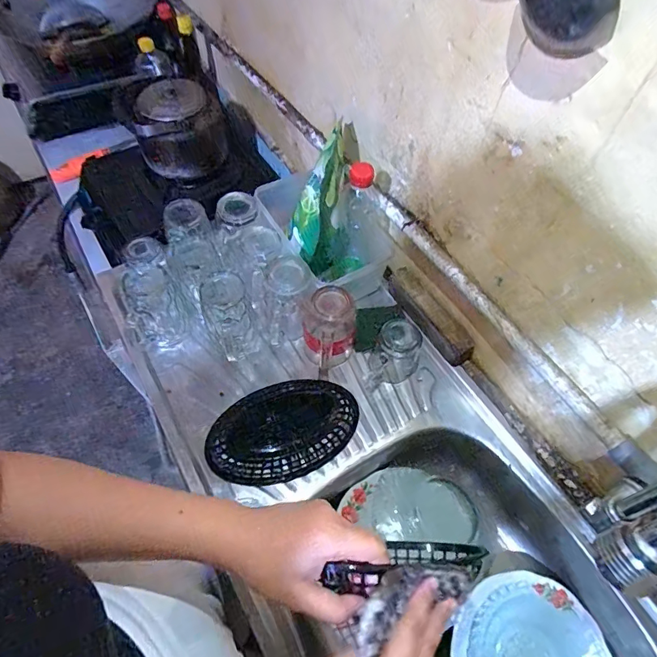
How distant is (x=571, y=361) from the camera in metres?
0.521

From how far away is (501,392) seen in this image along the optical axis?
651mm

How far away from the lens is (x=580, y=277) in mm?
465

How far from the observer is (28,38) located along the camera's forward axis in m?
1.079

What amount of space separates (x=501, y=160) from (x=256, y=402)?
44.0 centimetres

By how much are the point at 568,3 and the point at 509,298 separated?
0.319 metres

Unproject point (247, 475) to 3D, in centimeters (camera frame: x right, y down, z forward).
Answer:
(-10.8, 19.6, 58.0)

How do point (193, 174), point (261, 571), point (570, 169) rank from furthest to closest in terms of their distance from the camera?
point (193, 174) → point (570, 169) → point (261, 571)

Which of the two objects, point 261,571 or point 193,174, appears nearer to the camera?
point 261,571

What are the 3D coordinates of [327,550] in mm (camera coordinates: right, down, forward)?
(-1, 166, 327)

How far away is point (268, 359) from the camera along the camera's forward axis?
735 mm

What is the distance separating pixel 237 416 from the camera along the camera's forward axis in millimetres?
610

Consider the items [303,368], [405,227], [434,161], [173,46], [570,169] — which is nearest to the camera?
[570,169]

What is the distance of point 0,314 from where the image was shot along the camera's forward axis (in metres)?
1.474

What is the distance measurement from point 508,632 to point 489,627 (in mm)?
26

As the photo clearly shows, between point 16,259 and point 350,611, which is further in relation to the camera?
point 16,259

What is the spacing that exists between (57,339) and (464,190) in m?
1.433

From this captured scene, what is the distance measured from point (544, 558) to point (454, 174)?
22.08 inches

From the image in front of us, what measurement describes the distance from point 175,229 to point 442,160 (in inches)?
15.47

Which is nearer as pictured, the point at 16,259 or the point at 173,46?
the point at 173,46

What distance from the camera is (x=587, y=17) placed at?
13.42 inches

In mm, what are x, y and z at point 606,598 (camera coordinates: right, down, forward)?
(369, 358, 578)

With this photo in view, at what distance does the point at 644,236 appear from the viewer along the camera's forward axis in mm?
390
